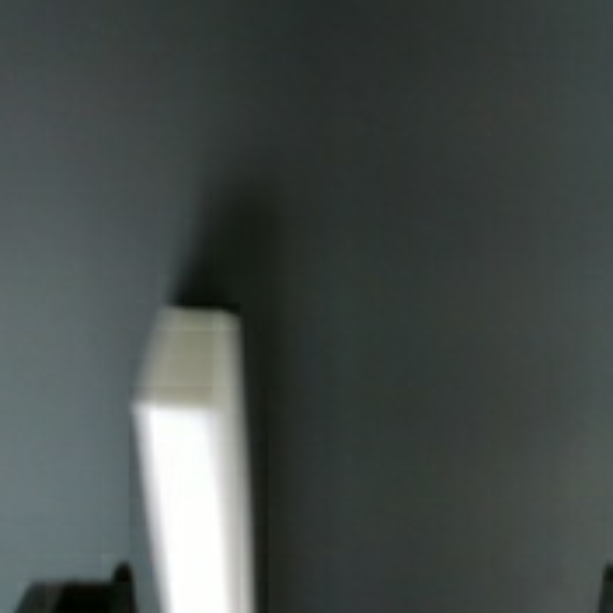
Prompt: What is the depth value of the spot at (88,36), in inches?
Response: 6.3 in

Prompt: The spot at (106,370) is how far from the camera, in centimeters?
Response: 19.1 cm

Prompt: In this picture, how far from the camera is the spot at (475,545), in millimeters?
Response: 199 mm

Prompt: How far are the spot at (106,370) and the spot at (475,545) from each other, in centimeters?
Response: 13.6 cm

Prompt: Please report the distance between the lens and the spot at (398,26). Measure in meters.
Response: 0.152 m

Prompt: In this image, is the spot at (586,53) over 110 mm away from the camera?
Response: yep

